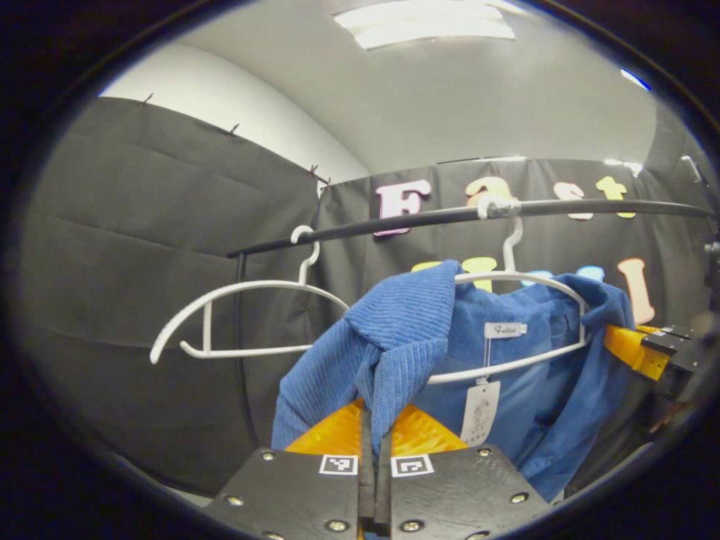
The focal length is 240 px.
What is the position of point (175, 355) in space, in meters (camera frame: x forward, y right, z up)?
(0.619, -0.668, -0.345)

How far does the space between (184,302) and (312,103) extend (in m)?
2.10

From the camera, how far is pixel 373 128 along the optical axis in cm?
202.6

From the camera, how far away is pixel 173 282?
67.5cm

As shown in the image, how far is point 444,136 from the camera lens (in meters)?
2.00

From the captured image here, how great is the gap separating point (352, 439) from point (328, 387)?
0.06 meters

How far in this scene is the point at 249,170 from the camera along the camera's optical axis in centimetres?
99.7

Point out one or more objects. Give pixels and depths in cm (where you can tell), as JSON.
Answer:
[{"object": "paper tag", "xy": [481, 411], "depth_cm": 16.2}, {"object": "empty white hanger", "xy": [242, 315]}, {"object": "thin white hanger", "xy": [527, 279]}, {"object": "blue ribbed corduroy jacket", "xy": [407, 330], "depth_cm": 12.5}, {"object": "curved black rail", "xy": [414, 219], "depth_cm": 26.1}]

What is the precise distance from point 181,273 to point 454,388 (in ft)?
3.00

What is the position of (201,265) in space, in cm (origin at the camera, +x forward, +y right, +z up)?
(77.8, -61.0, 1.9)

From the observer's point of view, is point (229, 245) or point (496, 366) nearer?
point (496, 366)

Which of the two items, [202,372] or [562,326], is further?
[202,372]

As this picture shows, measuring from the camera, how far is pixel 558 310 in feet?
0.69

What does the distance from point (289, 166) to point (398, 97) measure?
132.2cm

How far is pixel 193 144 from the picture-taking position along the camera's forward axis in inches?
29.15

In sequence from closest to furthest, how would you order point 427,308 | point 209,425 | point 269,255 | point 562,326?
point 427,308, point 562,326, point 209,425, point 269,255

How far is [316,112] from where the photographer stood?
1.79 meters

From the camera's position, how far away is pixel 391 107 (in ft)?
5.62
